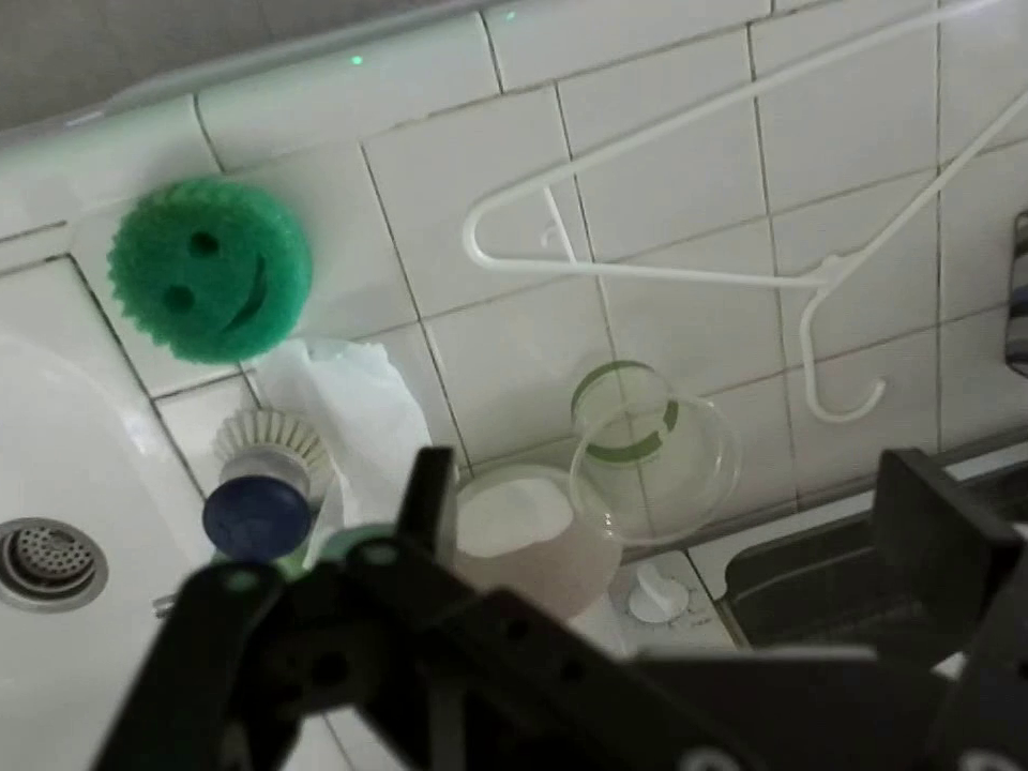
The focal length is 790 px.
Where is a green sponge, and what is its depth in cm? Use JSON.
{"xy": [212, 270], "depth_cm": 41.2}
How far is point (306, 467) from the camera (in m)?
0.475
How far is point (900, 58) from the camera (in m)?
0.454
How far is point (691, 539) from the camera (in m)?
0.588
